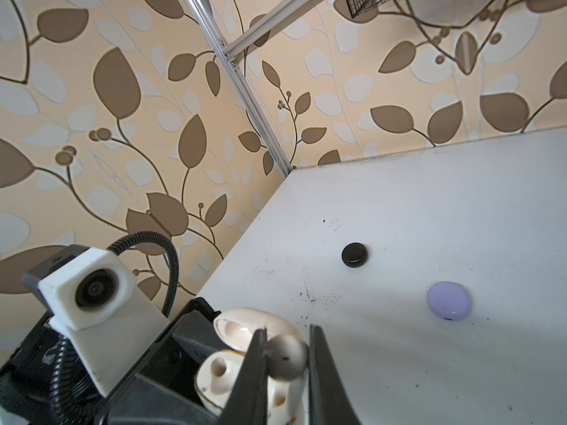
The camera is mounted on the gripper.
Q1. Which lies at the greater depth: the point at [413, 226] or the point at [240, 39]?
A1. point at [240, 39]

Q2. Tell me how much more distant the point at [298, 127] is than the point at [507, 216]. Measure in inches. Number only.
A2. 17.2

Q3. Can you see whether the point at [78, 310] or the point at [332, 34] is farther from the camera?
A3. point at [332, 34]

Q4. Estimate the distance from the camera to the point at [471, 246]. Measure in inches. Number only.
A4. 14.5

